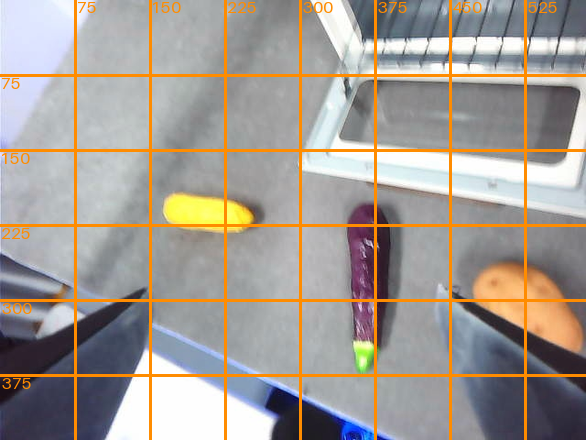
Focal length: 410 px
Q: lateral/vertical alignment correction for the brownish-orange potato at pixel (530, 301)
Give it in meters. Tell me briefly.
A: I'd say 0.178 m to the right and 0.103 m down.
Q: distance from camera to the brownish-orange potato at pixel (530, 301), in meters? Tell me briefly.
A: 0.320 m.
